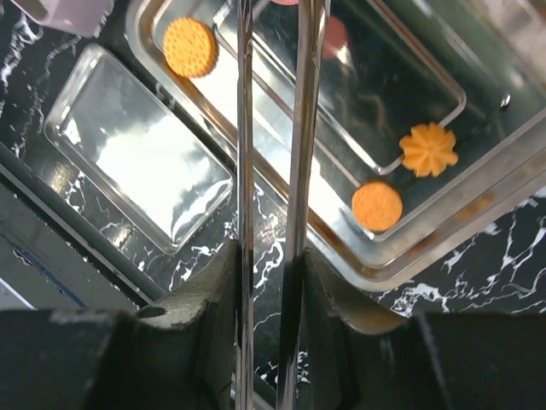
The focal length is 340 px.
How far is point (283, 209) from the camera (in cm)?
32.2
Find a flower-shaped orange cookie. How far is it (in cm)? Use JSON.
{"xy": [429, 154], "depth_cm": 26.6}
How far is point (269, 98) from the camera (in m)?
0.30
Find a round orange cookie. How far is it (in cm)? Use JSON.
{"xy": [376, 202], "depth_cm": 29.1}
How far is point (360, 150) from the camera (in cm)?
29.1
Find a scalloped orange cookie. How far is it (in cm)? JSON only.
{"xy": [188, 40], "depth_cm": 28.7}
